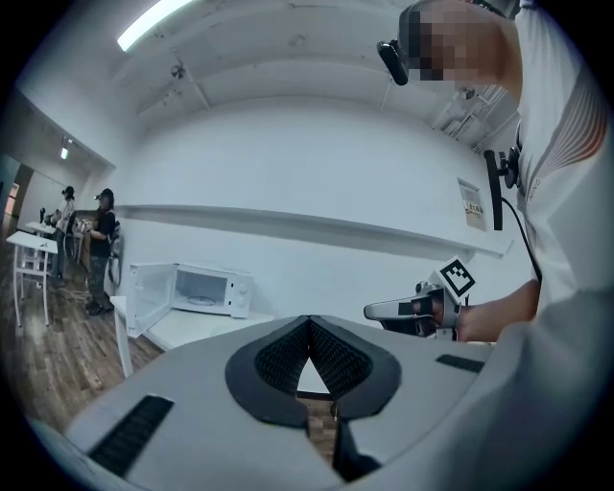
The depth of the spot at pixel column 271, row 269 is 108 cm.
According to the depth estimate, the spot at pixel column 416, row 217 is 98 cm from the camera.
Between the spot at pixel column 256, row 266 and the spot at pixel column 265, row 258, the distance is 9 cm.
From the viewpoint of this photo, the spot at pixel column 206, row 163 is 113 cm away.
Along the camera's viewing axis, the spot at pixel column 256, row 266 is 109 cm out.
